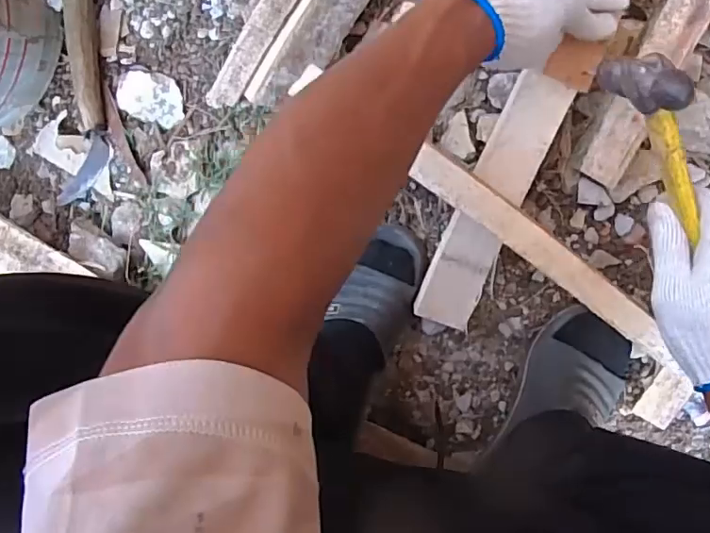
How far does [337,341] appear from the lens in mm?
532

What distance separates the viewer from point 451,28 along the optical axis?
296mm

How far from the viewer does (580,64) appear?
447mm

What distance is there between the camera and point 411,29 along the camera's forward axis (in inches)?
11.25

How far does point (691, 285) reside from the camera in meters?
0.341

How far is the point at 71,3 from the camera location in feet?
1.658

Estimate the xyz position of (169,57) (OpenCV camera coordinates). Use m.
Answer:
(-0.201, -0.214, 0.554)

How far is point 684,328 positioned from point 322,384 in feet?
1.061

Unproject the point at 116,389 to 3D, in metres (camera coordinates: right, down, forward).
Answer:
(-0.074, 0.033, 0.163)

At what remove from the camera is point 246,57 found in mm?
492

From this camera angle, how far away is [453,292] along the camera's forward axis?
53.5cm

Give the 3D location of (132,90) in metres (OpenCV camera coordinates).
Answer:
(-0.239, -0.183, 0.555)

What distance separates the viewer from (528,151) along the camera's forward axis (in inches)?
19.22
